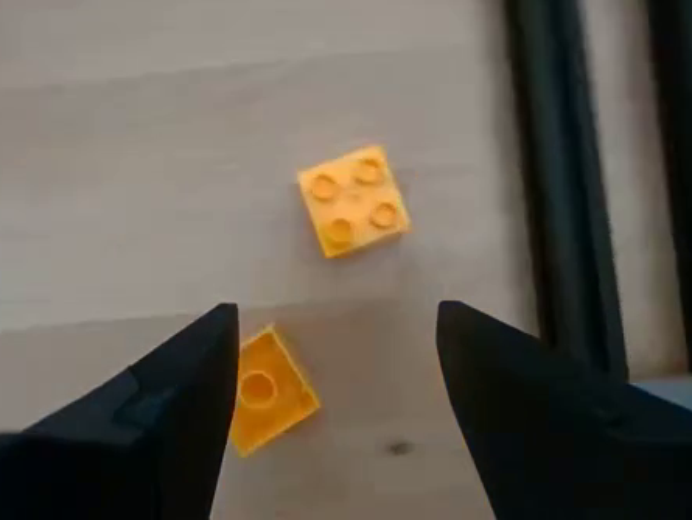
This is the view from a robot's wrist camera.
Prompt: Sorting by position in the frame with the lowest in the image listed first, which of the yellow block at (277, 397) or the orange block at (353, 201) comes first?
Response: The yellow block.

Prompt: If detections are sorted by top-left-origin y in descending order, which comes first, the yellow block at (277, 397) or the orange block at (353, 201)?
Response: The yellow block.

